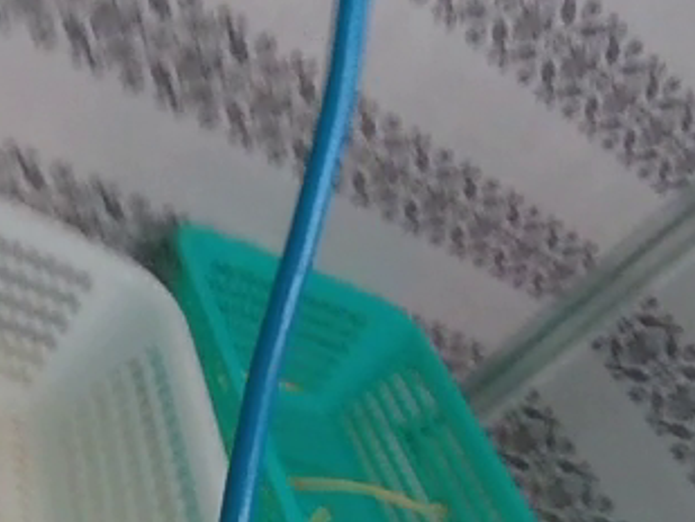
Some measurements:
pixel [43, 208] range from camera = 53.7cm
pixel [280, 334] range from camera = 8.4cm
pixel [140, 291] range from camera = 47.9cm
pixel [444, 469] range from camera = 66.9cm
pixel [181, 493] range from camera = 40.2cm
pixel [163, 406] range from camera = 43.6cm
